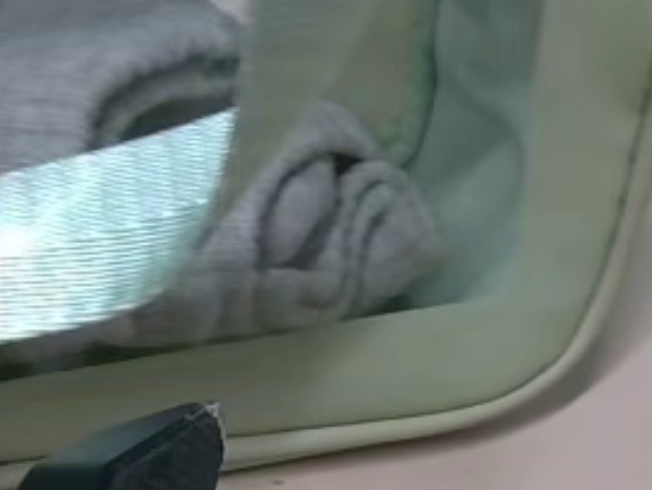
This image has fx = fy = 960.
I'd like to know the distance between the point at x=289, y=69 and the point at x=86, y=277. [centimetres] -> 3.2 cm
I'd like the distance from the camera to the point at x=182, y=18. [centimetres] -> 13.8 cm
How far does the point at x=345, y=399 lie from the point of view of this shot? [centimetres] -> 15.6 cm
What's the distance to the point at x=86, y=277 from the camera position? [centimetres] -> 10.9 cm
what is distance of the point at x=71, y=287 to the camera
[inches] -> 4.3 in
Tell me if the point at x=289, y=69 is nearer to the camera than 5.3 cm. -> No
